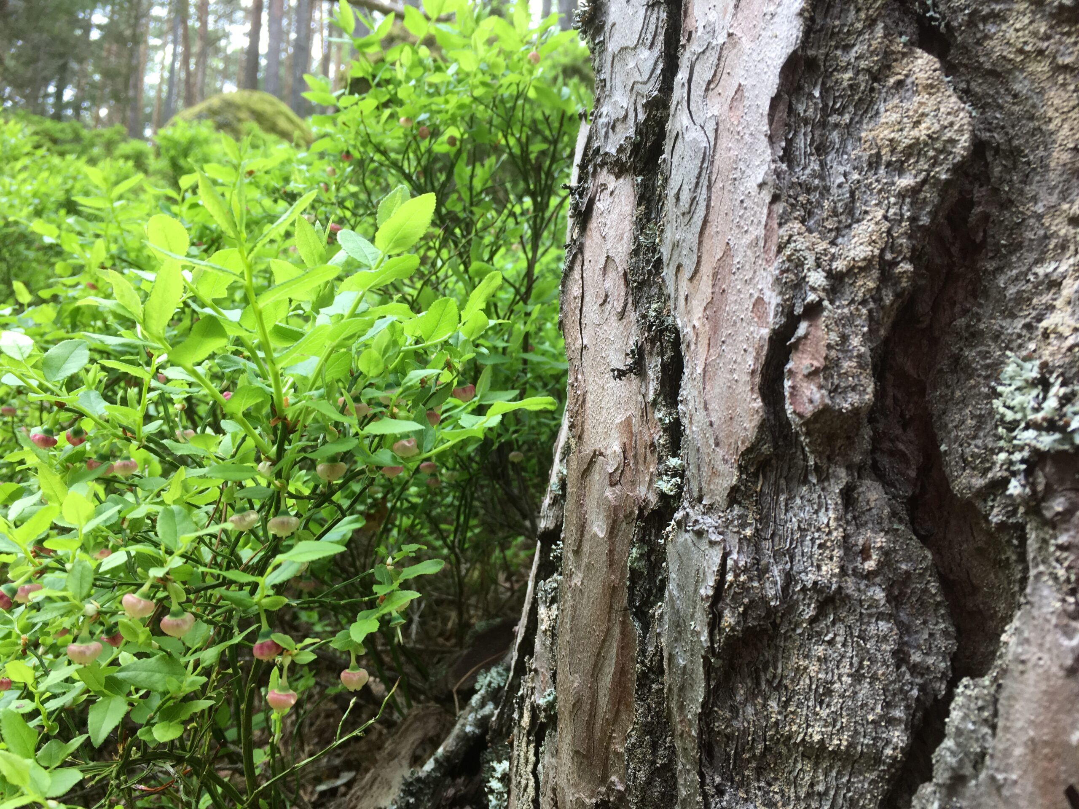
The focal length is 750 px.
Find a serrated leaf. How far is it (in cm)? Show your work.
Position in the image: (310, 551)
Opposite edges: (277, 555), (343, 546)
Size in the image = √((343 - 277)² + (555 - 546)²) = 67 px
Actual size ≈ 1.8 cm
Depth = focal length · actual size / size in the image = 750 · 1.8 / 67 = 20.1 cm
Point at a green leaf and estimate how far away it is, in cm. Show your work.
Position in the image: (299, 284)
Opposite edges: (259, 301), (340, 268)
Size in the image = √((340 - 259)² + (301 - 268)²) = 87 px
Actual size ≈ 2.4 cm
Depth = focal length · actual size / size in the image = 750 · 2.4 / 87 = 20.7 cm
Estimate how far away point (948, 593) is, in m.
0.218
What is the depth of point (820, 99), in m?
0.230
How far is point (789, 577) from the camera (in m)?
0.217
